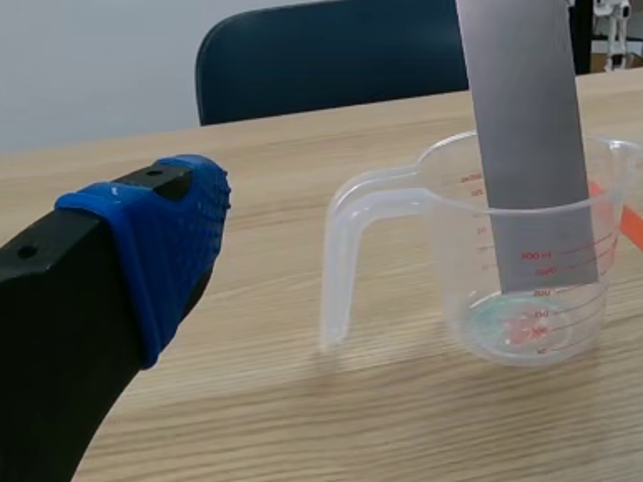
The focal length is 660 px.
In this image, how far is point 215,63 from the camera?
0.764 m

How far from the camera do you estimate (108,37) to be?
4.316 ft

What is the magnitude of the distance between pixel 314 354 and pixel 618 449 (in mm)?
141

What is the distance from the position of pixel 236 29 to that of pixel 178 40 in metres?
0.632

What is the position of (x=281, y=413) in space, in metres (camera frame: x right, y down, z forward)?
(-0.016, 0.072, 0.285)

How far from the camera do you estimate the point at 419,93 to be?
76.4 centimetres

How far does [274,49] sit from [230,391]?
0.553m

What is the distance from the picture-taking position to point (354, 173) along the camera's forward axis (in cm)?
50.6

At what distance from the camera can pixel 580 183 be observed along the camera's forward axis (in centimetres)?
25.2

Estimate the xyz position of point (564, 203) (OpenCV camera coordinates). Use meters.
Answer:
(0.097, -0.015, 0.252)

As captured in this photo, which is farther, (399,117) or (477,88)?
(399,117)

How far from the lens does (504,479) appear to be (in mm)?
237

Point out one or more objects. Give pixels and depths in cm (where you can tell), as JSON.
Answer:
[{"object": "beaker", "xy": [466, 263]}, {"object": "plate", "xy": [522, 83], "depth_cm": 24.7}]

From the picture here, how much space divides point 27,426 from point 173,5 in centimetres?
136.0

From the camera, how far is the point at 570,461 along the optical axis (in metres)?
0.238

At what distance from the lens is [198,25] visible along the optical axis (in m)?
1.350

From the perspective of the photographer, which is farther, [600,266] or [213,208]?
[600,266]

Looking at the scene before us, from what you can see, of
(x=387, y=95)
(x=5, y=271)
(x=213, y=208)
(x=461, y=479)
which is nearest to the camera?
(x=5, y=271)
